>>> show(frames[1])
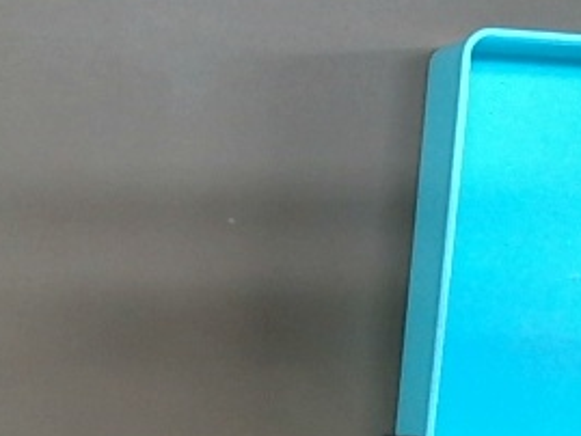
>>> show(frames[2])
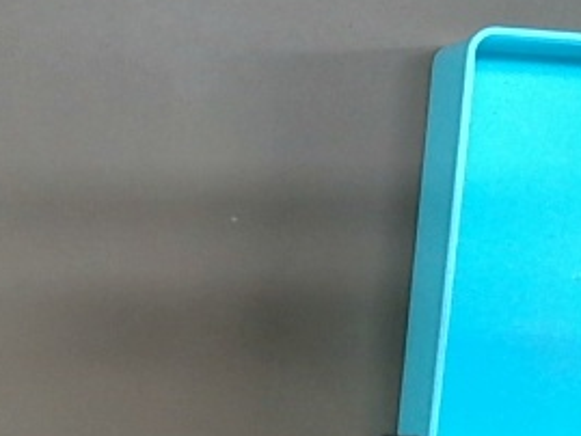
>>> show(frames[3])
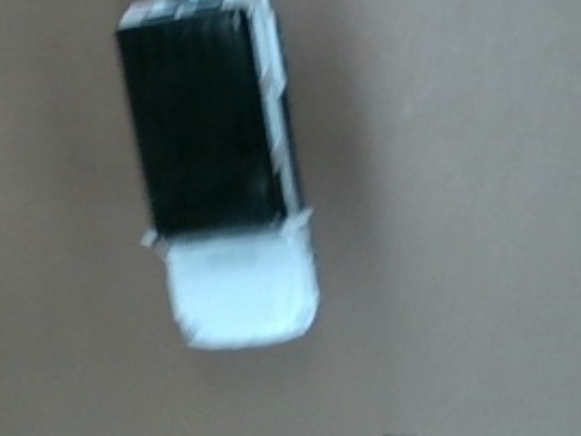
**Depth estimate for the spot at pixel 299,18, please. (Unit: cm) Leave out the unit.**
29

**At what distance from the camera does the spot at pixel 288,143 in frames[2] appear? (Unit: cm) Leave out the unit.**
55

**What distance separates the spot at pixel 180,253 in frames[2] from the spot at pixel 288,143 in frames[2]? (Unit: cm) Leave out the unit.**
10

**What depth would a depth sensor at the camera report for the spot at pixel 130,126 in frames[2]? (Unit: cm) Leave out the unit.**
54

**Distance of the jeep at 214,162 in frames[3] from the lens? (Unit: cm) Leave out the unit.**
24

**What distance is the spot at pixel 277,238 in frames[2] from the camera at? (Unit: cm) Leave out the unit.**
57

